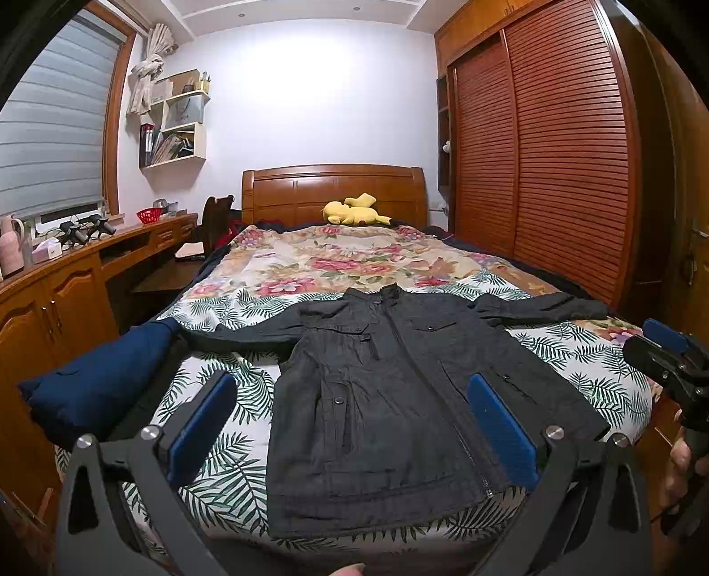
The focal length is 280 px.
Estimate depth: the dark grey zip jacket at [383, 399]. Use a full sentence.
In camera coordinates, the dark grey zip jacket at [383, 399] has a depth of 401 mm.
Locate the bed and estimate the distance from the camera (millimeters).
[231, 471], 264 mm
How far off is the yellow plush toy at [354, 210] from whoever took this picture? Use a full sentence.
Seen from the camera, the yellow plush toy at [354, 210] lies at a depth of 1967 mm.
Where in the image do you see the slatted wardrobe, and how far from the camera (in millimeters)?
[558, 144], 824 mm
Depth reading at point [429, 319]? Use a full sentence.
From the lens, point [429, 319] is about 690 mm away.
